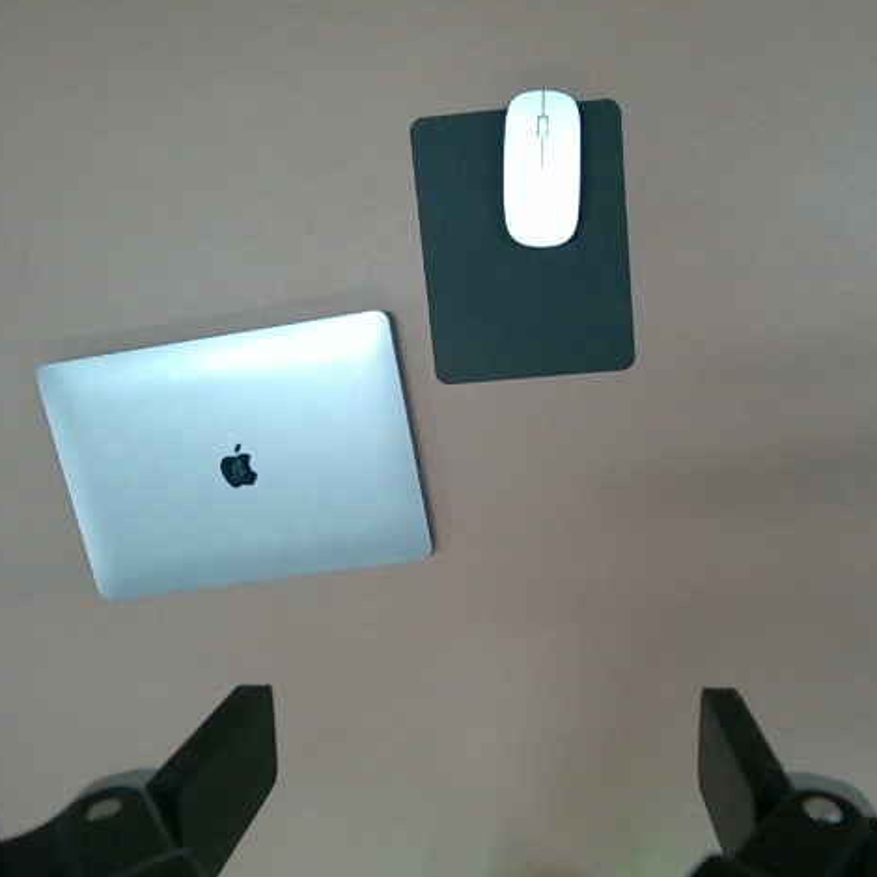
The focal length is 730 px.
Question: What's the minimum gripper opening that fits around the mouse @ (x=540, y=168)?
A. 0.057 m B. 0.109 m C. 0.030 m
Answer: A

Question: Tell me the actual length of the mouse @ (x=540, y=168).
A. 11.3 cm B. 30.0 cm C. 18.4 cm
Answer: A

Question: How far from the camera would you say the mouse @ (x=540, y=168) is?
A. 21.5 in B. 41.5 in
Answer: A

